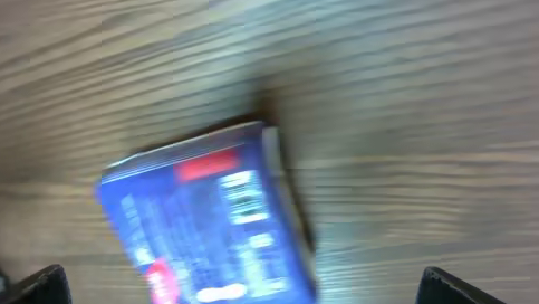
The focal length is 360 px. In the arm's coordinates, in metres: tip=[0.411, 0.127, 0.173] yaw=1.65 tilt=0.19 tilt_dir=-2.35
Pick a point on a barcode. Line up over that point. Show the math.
Barcode: at (240, 184)
Where the gripper would land: (270, 142)
Error right in the image ≈ -0.017 m
Error up in the image ≈ -0.023 m
Image right, in the arm's axes = (cos(yaw), sin(yaw)) = (cos(1.65), sin(1.65)) = (-0.079, 0.997)
Image up, in the arm's axes = (-sin(yaw), cos(yaw)) = (-0.997, -0.079)
Move = error right × image right + error up × image up = -0.017 × (-0.079, 0.997) + (-0.023) × (-0.997, -0.079) = (0.024, -0.015) m
Target = tip + move = (0.411, 0.127) + (0.024, -0.015) = (0.435, 0.112) m
Distance to move = √(0.024² + (-0.015)²) = 0.028 m
Lined up before moving (within 0.02 m)? 0.028 ≥ 0.02, so no
